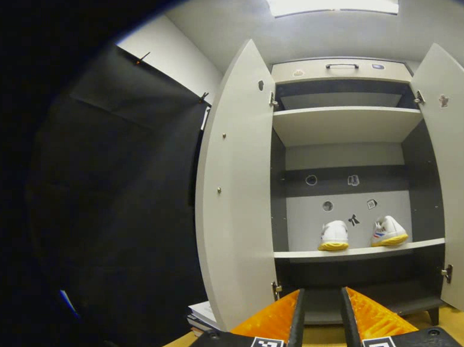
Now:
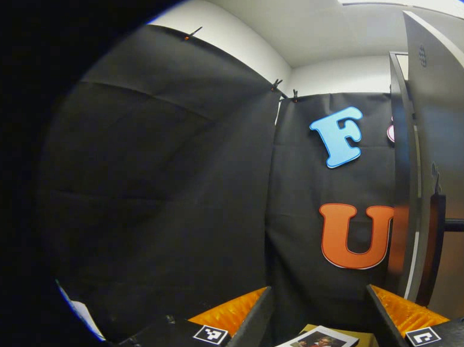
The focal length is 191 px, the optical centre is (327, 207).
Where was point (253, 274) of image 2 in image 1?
[186, 254]
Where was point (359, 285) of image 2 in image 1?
hidden
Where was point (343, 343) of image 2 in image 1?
hidden
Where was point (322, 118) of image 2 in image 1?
hidden
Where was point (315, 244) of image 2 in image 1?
hidden
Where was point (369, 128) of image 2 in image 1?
hidden
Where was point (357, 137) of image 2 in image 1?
hidden
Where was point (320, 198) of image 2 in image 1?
hidden
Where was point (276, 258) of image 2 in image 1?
hidden
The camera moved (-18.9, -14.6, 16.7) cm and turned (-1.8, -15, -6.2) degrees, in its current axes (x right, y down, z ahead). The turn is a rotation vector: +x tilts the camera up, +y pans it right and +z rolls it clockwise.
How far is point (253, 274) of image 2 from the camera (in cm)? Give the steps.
Match in image 1: (186, 254)
Lens distortion: too large to triangulate
Depth ≈ 71.7 cm
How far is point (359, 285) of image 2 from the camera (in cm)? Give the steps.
Match in image 1: hidden, so can't triangulate
Depth ≈ 77.2 cm
